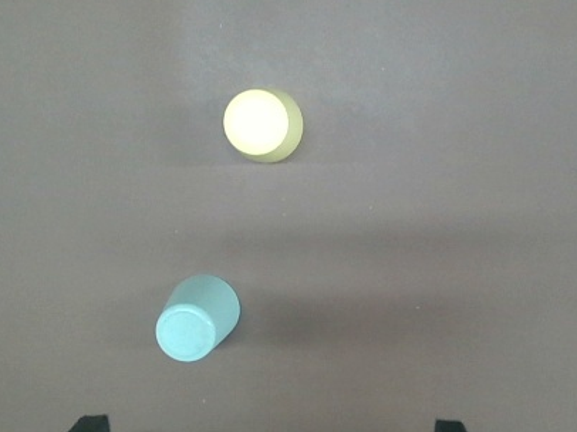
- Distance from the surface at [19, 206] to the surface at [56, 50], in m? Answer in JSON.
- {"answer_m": 0.168}
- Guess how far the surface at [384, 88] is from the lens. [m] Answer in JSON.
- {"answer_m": 0.552}
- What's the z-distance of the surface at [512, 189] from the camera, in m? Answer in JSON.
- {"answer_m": 0.556}
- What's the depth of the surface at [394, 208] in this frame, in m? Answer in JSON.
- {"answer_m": 0.567}
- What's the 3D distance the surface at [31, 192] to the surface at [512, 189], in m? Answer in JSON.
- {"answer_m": 0.502}
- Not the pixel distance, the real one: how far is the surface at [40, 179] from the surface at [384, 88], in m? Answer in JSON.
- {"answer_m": 0.370}
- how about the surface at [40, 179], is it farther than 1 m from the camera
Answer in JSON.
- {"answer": false}
